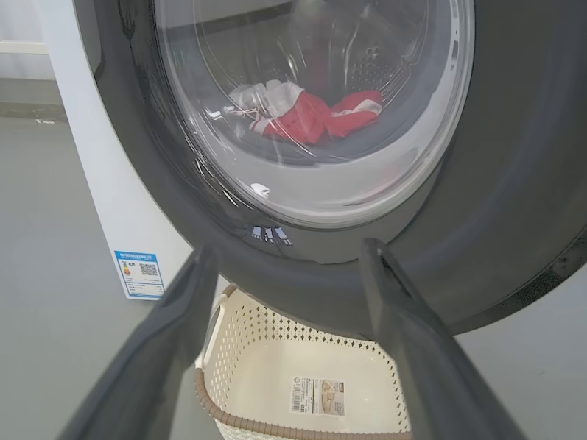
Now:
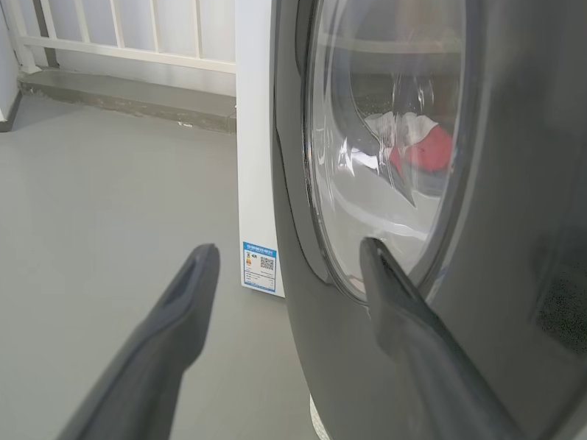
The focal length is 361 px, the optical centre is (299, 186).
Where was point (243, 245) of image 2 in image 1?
[116, 255]
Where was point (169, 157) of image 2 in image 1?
[30, 163]
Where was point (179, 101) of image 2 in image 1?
[34, 96]
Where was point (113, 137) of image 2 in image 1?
out of view
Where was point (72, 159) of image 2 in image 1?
out of view
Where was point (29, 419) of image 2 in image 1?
out of view
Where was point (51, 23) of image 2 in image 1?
out of view
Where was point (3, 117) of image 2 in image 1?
out of view
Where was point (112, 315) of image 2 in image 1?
out of view
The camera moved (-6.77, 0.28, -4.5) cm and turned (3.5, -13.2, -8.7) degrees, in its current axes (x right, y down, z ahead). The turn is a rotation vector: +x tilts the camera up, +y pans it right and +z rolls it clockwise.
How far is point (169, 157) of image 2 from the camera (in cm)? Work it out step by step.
Same point in image 1: (30, 163)
Lens distortion: too large to triangulate
Estimated depth ≈ 118.4 cm
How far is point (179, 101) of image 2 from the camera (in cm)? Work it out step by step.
Same point in image 1: (34, 96)
Lens distortion: too large to triangulate
Estimated depth ≈ 133.9 cm
